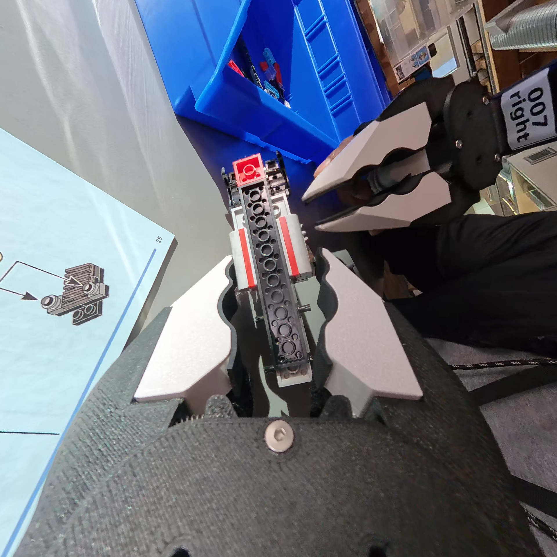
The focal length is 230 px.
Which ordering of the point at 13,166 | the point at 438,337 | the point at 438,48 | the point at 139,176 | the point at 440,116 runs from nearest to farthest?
the point at 13,166 < the point at 139,176 < the point at 440,116 < the point at 438,337 < the point at 438,48

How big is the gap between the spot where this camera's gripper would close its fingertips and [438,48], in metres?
6.792

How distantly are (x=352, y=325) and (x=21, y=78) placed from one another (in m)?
0.171

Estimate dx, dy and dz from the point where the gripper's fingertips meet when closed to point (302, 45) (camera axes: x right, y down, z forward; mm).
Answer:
(29, -262, 126)

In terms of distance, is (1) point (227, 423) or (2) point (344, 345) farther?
(2) point (344, 345)

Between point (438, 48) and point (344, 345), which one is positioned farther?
point (438, 48)

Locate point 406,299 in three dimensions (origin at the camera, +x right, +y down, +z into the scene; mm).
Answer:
(203, 34, 372)

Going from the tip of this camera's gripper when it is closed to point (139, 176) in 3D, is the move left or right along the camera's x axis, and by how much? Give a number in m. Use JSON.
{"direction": "left", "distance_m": 0.077}

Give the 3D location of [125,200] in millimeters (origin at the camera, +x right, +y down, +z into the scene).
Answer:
(-78, -40, 120)

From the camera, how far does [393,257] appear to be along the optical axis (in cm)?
41.2

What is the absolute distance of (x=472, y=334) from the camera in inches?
10.83

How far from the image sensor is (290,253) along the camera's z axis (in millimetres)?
115

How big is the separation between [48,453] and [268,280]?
0.321ft

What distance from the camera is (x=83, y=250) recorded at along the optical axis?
10.0 cm

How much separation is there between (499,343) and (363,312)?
10.72 inches

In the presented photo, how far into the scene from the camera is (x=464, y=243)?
1.056 feet

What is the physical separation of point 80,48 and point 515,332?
41.4 cm

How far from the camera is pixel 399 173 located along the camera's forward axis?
0.186m

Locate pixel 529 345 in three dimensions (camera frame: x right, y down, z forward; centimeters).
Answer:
(25.4, 6.7, 23.6)

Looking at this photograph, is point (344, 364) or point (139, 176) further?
point (139, 176)

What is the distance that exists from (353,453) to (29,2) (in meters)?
0.222

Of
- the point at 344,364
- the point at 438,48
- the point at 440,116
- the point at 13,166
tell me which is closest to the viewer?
the point at 344,364

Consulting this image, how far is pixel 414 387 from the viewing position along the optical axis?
0.209 ft

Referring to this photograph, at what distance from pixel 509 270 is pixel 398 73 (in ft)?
4.774

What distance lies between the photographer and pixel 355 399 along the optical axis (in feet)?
0.214

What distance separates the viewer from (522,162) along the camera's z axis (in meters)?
4.332

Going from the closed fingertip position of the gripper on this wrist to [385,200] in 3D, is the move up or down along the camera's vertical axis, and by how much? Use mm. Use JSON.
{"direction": "up", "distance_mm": 32}
